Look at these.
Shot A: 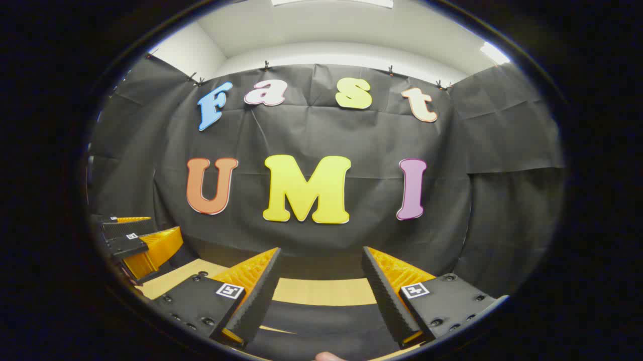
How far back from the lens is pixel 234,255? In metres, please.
~0.552 m

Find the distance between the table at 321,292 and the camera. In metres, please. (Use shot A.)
~0.527 m

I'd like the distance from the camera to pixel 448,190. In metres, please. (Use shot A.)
~0.641 m

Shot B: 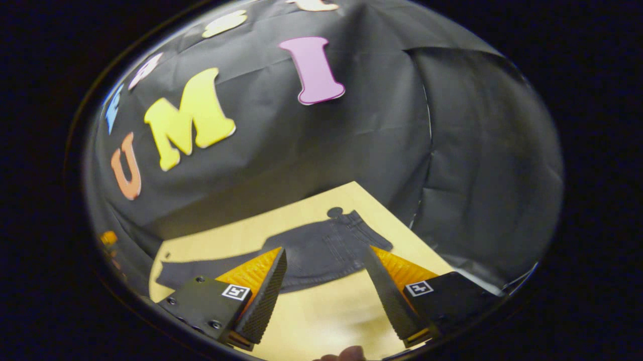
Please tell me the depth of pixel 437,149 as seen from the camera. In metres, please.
~0.586 m

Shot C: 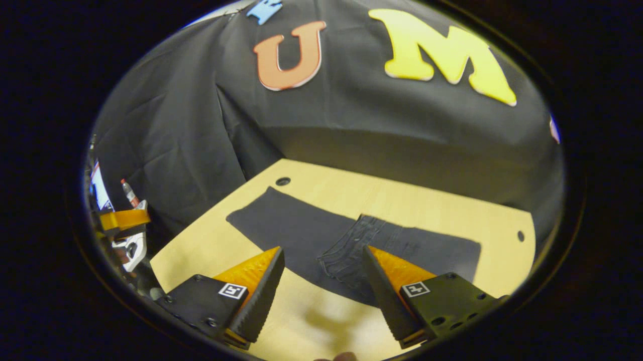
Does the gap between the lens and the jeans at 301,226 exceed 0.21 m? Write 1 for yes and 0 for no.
1

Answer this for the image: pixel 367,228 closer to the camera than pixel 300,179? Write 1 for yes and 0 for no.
1

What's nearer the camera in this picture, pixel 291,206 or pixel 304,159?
pixel 291,206

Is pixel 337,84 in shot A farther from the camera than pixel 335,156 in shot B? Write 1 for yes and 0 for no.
1

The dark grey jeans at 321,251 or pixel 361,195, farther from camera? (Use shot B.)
pixel 361,195

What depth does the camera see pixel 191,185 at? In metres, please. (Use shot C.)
~0.636 m

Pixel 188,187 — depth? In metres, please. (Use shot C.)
~0.627 m

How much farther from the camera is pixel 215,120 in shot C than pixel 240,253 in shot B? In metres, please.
0.203 m

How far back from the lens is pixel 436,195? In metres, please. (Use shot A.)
~0.644 m

